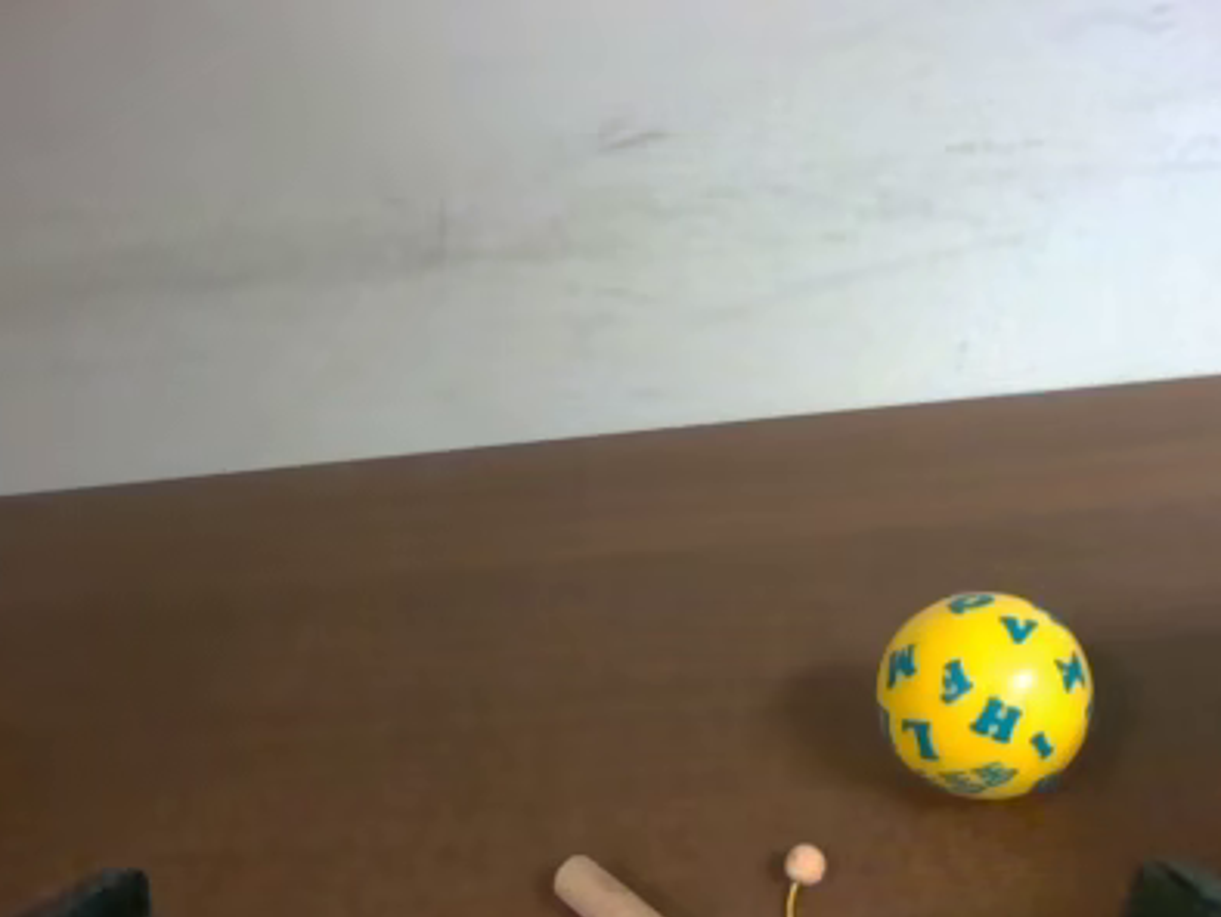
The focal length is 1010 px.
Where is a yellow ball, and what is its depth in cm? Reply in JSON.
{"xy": [980, 686], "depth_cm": 31.4}
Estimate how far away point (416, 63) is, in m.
0.55
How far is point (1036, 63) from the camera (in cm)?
54.3
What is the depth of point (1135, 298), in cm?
59.9
